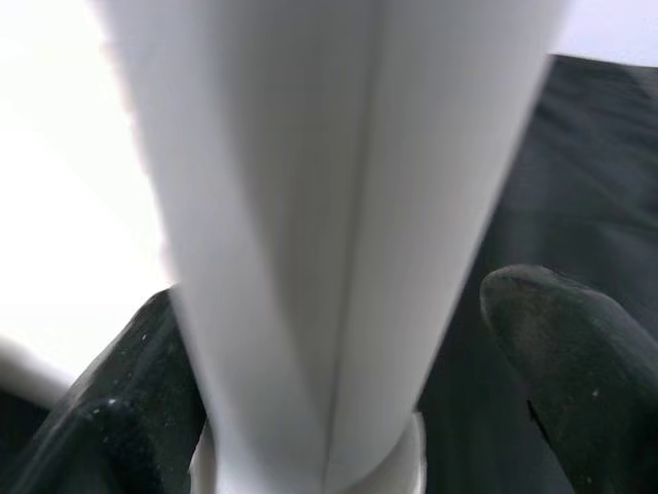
What's the depth to the spot at (x=176, y=372) (cm)? Answer in JSON. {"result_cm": 6.8}
Need depth of the spot at (x=554, y=392) from the camera. Report lengths in cm. Answer in JSON. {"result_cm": 7.4}
How distant is the spot at (x=605, y=436) from the spot at (x=571, y=287) (cm)? Answer in JSON. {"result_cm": 2.5}
Report the depth value at the spot at (x=571, y=287). Report lengths in cm. Answer in JSON. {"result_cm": 7.6}
Checking: how far is the spot at (x=176, y=372) from the spot at (x=133, y=412) (cm)? Answer in JSON. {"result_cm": 0.9}
How far back from the lens is the spot at (x=560, y=398) (cm)? Answer in JSON. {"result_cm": 7.3}
